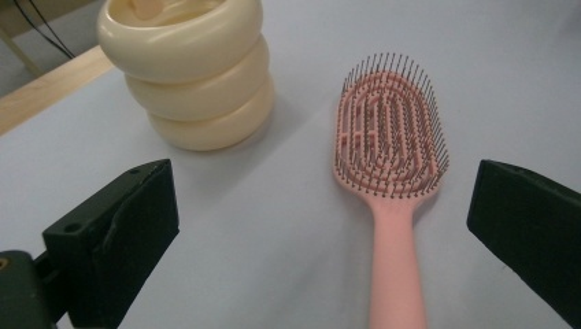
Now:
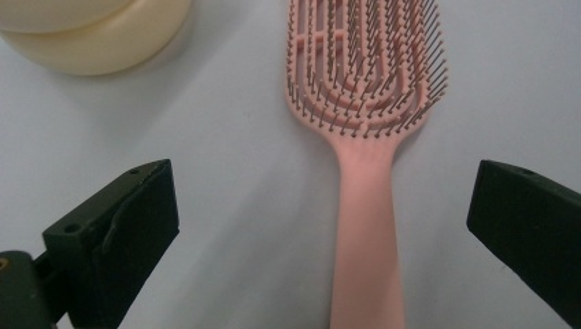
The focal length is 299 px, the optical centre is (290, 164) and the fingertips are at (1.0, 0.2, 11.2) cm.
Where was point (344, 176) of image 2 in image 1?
[377, 224]
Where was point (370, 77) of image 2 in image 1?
[394, 160]
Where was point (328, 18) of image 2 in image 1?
[364, 123]
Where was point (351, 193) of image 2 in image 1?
[382, 236]
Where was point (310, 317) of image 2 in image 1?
out of view
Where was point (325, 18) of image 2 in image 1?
[362, 123]
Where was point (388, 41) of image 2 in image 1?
[406, 139]
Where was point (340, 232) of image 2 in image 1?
[374, 265]
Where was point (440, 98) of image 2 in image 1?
[446, 170]
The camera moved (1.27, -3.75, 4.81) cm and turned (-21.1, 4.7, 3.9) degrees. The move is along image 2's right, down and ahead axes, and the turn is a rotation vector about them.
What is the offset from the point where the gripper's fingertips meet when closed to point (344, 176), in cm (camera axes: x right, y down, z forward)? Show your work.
Match in image 1: (377, 224)
Lens distortion: small
Without the rotation = (377, 224) rotated by (21.1, -4.7, -3.9) degrees = (351, 107)
Shift in y = 107 - 176 = -69 px
Pixels from centre = 107 - 164 = -57 px
Depth = (focal length · move down - pixels from centre · move ahead) / shift = (299 · (-3.75) - (-57) · 4.81) / (-69) = (-1121.25 - (-274.17)) / (-69) = -847.08 / (-69) = 12.3 cm
Right of the camera = (x - centre x) · depth / focal length = (344 - 290) · 12.3 / 299 = 2.2 cm
Down from the camera = (y - centre y) · depth / focal length = (176 - 164) · 12.3 / 299 = 0.5 cm
Offset = (right, down, depth) - fingertips = (2.2, 0.5, 12.3) - (1.0, 0.2, 11.2) = (1.2, 0.3, 1.1) cm
If I closed now, would that point be between the fingertips? maybe
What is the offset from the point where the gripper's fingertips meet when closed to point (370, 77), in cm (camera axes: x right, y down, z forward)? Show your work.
Match in image 1: (394, 160)
Lens distortion: small
Without the rotation = (394, 160) rotated by (21.1, -4.7, -3.9) degrees = (370, 39)
Shift in y = 39 - 77 = -38 px
Pixels from centre = 39 - 164 = -125 px
Depth = (focal length · move down - pixels from centre · move ahead) / shift = (299 · (-3.75) - (-125) · 4.81) / (-38) = (-1121.25 - (-601.25)) / (-38) = -520 / (-38) = 13.7 cm
Right of the camera = (x - centre x) · depth / focal length = (370 - 290) · 13.7 / 299 = 3.7 cm
Down from the camera = (y - centre y) · depth / focal length = (77 - 164) · 13.7 / 299 = -4.0 cm
Offset = (right, down, depth) - fingertips = (3.7, -4.0, 13.7) - (1.0, 0.2, 11.2) = (2.7, -4.2, 2.5) cm
If I closed now, would that point be between the fingertips? no
